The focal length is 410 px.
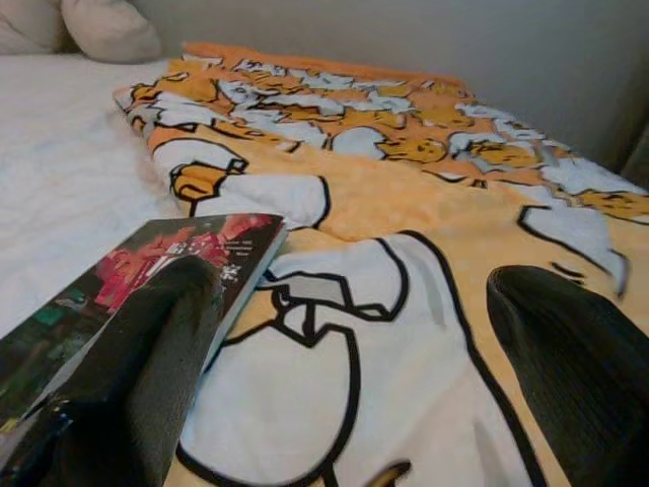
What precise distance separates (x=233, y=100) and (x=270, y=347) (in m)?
0.635

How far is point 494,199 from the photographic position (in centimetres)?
37.5

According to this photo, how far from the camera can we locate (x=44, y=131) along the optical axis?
0.576 metres

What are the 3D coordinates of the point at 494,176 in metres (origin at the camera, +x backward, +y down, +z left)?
(-0.573, -0.090, -0.239)

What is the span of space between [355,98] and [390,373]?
2.462 ft

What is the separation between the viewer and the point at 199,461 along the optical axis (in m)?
0.189

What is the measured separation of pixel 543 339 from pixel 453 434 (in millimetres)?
128

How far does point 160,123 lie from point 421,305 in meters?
0.415

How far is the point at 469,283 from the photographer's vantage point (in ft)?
0.873

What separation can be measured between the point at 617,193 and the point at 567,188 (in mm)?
68

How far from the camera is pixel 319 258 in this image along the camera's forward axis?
300 millimetres

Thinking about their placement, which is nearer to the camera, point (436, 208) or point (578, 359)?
point (578, 359)

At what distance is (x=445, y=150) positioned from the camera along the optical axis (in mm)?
653

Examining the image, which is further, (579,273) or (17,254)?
(17,254)

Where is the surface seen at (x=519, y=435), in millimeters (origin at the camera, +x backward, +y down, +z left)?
(-178, 85, -86)

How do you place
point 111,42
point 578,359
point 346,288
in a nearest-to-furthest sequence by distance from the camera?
point 578,359 < point 346,288 < point 111,42

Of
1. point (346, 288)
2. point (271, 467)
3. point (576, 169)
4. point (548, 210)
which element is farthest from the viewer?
point (576, 169)

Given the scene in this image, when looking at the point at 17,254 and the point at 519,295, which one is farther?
the point at 17,254

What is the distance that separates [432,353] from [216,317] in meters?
0.156

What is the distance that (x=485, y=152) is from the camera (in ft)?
2.168

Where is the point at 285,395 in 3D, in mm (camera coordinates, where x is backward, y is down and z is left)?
(-211, 80, 20)

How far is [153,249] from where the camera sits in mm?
324

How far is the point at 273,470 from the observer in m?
0.184
